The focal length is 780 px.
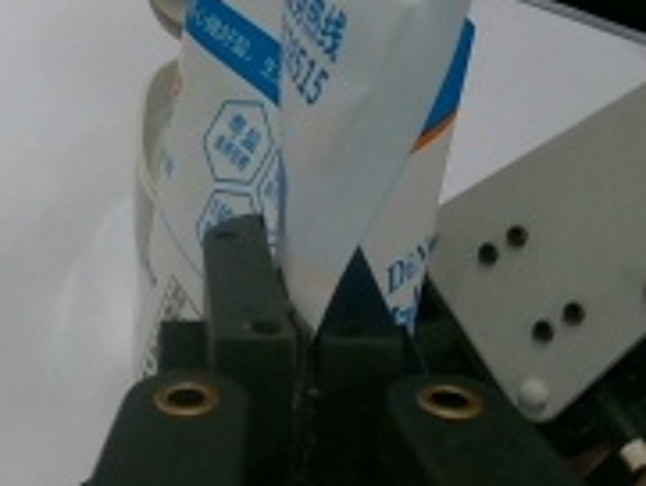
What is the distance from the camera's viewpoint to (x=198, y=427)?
0.237 ft

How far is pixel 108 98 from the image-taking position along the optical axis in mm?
387

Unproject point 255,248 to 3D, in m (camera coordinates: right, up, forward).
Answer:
(-0.010, -0.001, 0.112)

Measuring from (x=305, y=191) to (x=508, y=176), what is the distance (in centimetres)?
9.0

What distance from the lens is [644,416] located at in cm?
16.4

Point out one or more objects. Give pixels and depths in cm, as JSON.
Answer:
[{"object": "pouch", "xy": [323, 69], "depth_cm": 9.3}]

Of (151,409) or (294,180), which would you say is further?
(294,180)

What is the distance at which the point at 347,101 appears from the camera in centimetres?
9.2

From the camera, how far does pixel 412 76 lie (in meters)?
0.089

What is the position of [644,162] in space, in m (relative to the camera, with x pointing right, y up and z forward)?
(0.064, 0.016, 0.167)

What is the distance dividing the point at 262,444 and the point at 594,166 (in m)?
0.111

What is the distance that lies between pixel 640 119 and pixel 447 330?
0.058m

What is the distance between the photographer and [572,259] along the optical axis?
0.166m

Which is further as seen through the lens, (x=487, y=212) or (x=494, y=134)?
(x=494, y=134)

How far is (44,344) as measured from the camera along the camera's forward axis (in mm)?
297

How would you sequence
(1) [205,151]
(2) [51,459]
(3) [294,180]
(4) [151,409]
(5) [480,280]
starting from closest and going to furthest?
(4) [151,409] < (3) [294,180] < (1) [205,151] < (5) [480,280] < (2) [51,459]

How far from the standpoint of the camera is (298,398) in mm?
89
